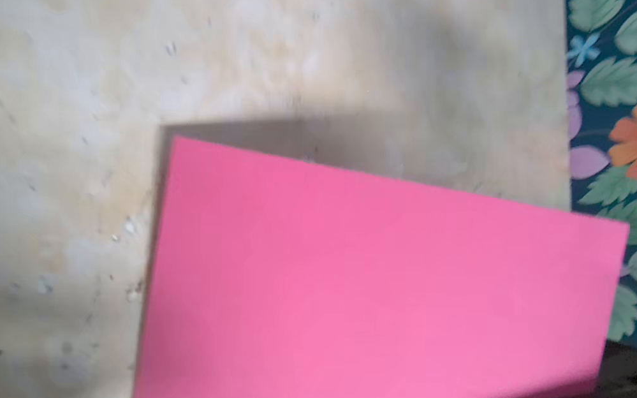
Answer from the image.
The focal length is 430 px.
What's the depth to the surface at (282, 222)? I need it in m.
The surface at (282, 222) sits about 0.125 metres away.
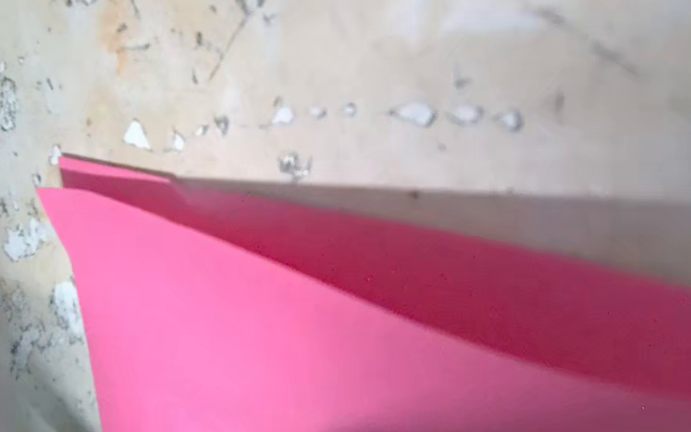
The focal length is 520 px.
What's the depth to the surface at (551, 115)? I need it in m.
The surface at (551, 115) sits about 0.064 metres away.
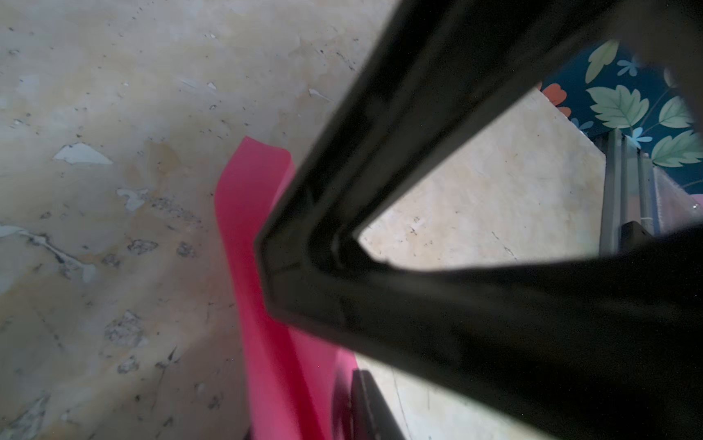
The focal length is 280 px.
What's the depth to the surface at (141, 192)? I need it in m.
The surface at (141, 192) sits about 0.122 metres away.
